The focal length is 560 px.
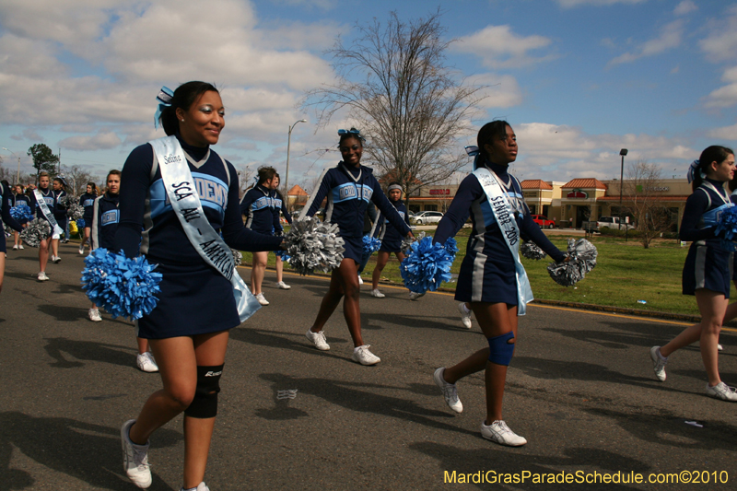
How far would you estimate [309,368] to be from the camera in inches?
208

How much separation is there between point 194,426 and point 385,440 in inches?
56.4

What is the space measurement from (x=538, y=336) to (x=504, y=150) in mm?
3665

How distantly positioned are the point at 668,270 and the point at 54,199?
52.6ft

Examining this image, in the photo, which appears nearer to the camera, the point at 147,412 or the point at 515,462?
the point at 147,412

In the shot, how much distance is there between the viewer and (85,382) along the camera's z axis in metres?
4.79

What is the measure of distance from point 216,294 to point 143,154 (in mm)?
753

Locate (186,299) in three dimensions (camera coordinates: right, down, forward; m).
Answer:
(-0.86, 0.26, 2.61)

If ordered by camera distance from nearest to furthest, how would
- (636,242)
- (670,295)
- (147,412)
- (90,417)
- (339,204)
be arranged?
1. (147,412)
2. (90,417)
3. (339,204)
4. (670,295)
5. (636,242)

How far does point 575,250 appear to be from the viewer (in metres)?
4.19

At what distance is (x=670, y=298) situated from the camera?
32.1 feet

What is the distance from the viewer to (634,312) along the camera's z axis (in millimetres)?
8289

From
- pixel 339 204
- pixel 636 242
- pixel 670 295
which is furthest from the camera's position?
pixel 636 242

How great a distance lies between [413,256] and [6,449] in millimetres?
2793

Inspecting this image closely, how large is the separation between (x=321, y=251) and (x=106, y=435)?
2.02m

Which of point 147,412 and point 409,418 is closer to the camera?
point 147,412

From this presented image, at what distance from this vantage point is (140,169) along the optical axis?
8.56 feet

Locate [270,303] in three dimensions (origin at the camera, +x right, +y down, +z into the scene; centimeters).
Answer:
(-157, 93, 888)

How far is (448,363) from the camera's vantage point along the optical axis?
5.61 meters

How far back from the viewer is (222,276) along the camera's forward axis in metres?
2.80

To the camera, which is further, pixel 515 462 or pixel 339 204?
pixel 339 204

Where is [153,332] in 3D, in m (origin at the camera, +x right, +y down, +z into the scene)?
(-0.98, 0.39, 2.52)

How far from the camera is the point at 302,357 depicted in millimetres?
5684
